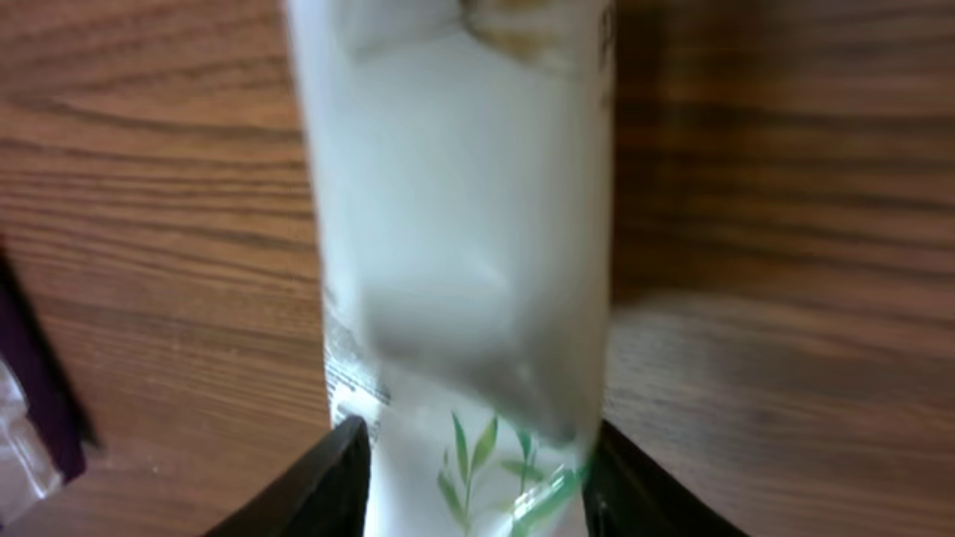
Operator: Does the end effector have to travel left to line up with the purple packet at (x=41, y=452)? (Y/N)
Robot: Y
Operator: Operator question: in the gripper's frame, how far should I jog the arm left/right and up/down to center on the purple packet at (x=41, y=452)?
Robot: Move the gripper 17.9 cm to the left and 8.1 cm down.
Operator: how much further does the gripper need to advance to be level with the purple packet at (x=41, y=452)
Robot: 7.5 cm from the fingertips.
